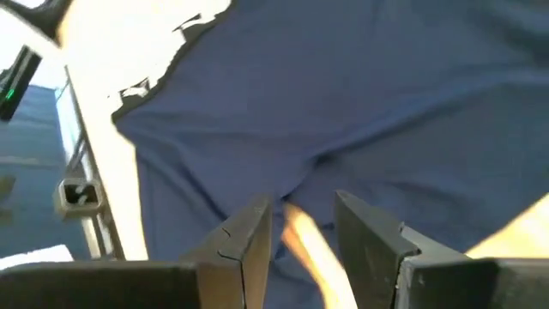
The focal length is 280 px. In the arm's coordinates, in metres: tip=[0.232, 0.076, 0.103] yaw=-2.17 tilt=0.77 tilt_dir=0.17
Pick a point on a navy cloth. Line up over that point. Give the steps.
Navy cloth: at (374, 98)
Going straight down, the gripper lands at: (379, 203)
Gap right in the picture ≈ 0.001 m
Gap up in the picture ≈ 0.080 m
Picture right, in the arm's axes = (cos(yaw), sin(yaw)) = (cos(-2.17), sin(-2.17)) = (-0.564, -0.826)
Picture up, in the arm's axes = (-sin(yaw), cos(yaw)) = (0.826, -0.564)
Move = gap right × picture right + gap up × picture up = 0.001 × (-0.564, -0.826) + 0.080 × (0.826, -0.564) = (0.066, -0.046) m
New position = tip + move = (0.232, 0.076) + (0.066, -0.046) = (0.298, 0.030) m
Length of the move = √(0.066² + (-0.046)²) = 0.080 m
Lined up already (within 0.02 m)? 0.080 ≥ 0.02, so no
